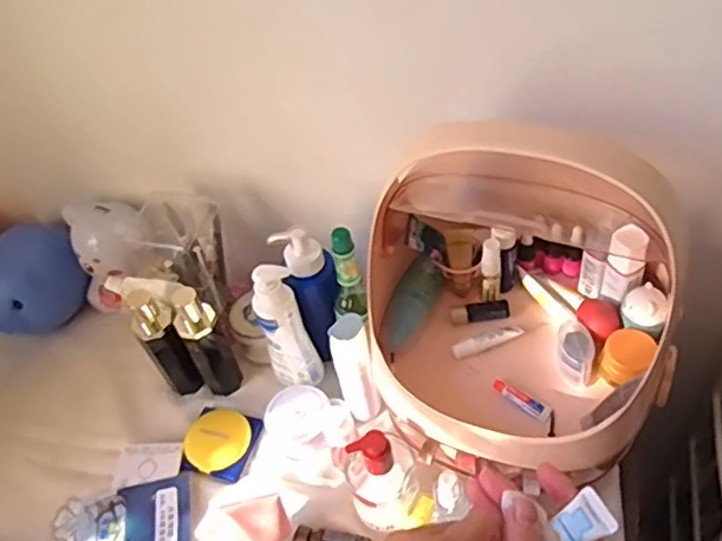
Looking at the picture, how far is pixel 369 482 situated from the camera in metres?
0.70

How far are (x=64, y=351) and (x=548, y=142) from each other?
28.28 inches

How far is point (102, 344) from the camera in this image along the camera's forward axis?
3.074 ft

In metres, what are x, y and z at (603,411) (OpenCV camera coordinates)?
(0.219, 0.127, 0.597)

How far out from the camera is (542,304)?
2.439 ft

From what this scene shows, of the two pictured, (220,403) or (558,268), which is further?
(220,403)

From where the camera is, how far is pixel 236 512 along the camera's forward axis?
0.66 meters

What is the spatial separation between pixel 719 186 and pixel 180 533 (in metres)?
0.69

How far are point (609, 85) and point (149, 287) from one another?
552mm

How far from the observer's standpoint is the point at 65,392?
0.91 m

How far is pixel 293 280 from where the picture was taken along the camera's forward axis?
30.05 inches

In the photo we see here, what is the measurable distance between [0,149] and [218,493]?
0.83 m

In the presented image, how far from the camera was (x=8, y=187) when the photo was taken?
132.5cm

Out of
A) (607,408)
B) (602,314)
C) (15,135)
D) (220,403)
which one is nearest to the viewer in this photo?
(607,408)

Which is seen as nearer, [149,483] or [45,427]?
[149,483]

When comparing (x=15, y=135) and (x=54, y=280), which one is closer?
(x=54, y=280)

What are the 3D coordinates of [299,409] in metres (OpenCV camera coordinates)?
(-0.073, 0.165, 0.800)

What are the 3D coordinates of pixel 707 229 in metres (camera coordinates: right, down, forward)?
(0.375, -0.044, 0.712)

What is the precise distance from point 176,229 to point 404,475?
414 millimetres

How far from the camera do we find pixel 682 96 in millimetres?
652

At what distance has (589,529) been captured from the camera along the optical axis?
38.5 cm

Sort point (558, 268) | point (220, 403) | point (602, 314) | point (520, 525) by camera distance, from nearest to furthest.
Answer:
point (520, 525), point (602, 314), point (558, 268), point (220, 403)

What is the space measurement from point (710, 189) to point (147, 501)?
70.4 cm
